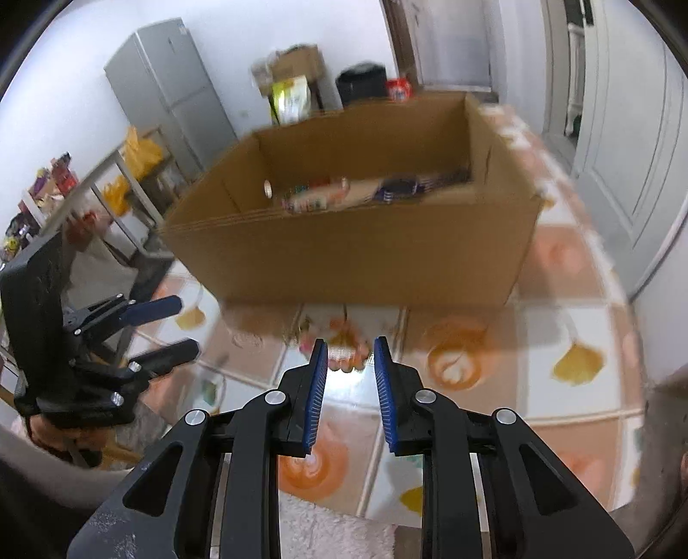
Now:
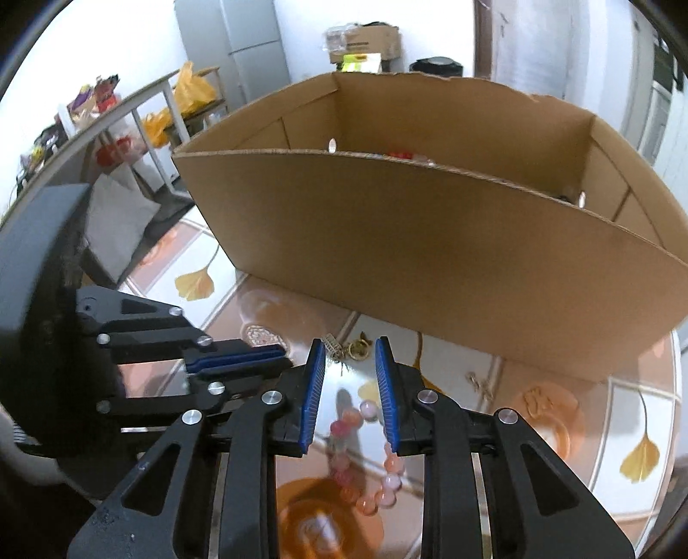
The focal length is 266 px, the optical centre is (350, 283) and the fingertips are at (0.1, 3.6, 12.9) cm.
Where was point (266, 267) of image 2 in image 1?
[239, 293]
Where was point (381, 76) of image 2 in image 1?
[291, 127]
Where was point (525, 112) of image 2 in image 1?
[410, 118]
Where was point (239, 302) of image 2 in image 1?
[224, 321]
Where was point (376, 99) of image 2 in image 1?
[291, 144]
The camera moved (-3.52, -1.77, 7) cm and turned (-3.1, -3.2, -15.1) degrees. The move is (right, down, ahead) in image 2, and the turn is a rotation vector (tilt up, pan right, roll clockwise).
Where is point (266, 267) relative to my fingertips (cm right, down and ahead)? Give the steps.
Same point in image 1: (239, 293)
Lens distortion: small
Corrected for the turn = (239, 293) rotated by (3.1, 3.2, 15.1) degrees = (259, 252)
Parallax in y = 252 - 267 = -15 px
Pixels from centre = 252 - 283 = -31 px
Depth = (focal length * move down - pixels from centre * move ahead) / parallax = (266 * (-1.77) - (-31) * 7) / (-15) = (-470.82 - (-217)) / (-15) = -253.82 / (-15) = 16.9 cm
Right of the camera ≈ -5.6 cm
Down from the camera ≈ -1.0 cm
Offset = (right, down, depth) - fingertips = (-5.6, -1.0, 16.9) - (0.1, 3.6, 12.9) = (-5.7, -4.6, 4.0) cm
Between the fingers? no
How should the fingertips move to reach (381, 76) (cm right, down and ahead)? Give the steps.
Same point in image 1: (291, 127)
Lens distortion: too large to triangulate
Depth by eye ≈ 20.5 cm
Right of the camera ≈ 3.1 cm
Down from the camera ≈ -20.7 cm
Offset = (right, down, depth) - fingertips = (3.1, -20.7, 20.5) - (0.1, 3.6, 12.9) = (3.0, -24.3, 7.6) cm
Between the fingers? no
